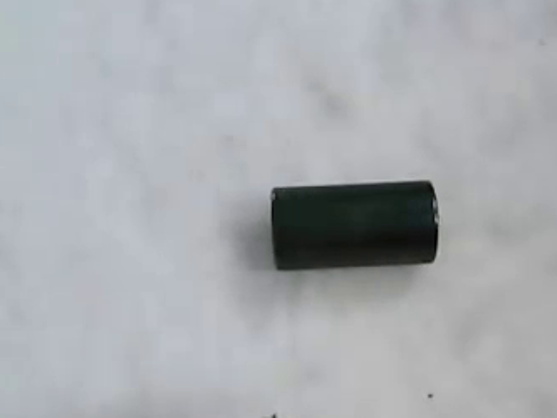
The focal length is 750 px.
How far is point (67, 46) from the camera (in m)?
0.18
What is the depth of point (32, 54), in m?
0.18
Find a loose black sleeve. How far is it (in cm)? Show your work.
Position in the image: (356, 225)
Edge pixels: (273, 229), (438, 221)
Apparent span = √((438 - 273)² + (229 - 221)²) = 165 px
Actual span ≈ 3.4 cm
Depth = focal length · actual span / apparent span = 750 · 3.4 / 165 = 15.5 cm
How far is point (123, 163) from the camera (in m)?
0.17
